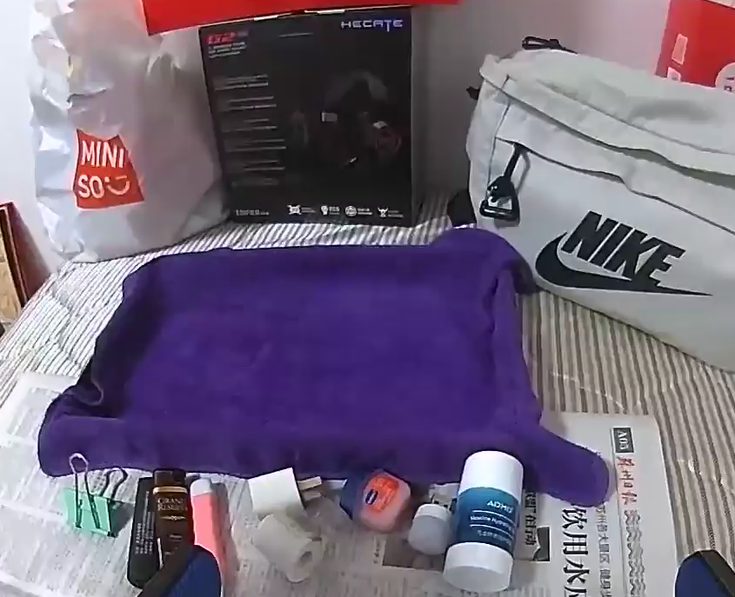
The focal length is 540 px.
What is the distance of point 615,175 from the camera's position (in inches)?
14.85

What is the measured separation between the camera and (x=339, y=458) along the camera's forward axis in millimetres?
314

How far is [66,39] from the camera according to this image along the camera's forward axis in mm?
371

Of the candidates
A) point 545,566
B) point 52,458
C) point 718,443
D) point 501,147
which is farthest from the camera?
point 501,147

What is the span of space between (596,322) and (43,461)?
18.28 inches

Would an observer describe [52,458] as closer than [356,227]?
Yes

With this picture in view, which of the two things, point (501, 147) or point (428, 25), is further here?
point (428, 25)

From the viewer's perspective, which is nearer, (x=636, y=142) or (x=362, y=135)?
(x=636, y=142)

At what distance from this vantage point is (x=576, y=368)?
0.383 m

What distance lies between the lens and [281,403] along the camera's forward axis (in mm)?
376

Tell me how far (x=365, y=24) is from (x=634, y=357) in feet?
1.218

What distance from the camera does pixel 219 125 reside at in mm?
533

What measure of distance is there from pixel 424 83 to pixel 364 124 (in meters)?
0.083

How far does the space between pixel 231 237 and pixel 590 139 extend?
38.3 cm

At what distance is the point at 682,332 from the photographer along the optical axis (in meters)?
0.373

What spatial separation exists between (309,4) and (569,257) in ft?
1.061

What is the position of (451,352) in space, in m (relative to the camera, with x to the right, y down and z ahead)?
(0.064, 0.041, 0.401)

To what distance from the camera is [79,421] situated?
33.9 centimetres

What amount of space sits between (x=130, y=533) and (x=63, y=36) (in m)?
0.398

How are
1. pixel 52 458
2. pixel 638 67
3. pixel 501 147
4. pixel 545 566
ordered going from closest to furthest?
pixel 545 566 → pixel 52 458 → pixel 501 147 → pixel 638 67

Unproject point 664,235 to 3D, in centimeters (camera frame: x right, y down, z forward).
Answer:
(21.7, -5.5, 35.4)

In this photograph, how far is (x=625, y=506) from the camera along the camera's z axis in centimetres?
27.9

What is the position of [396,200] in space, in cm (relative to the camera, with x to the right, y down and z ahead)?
(2.8, -10.3, 55.3)
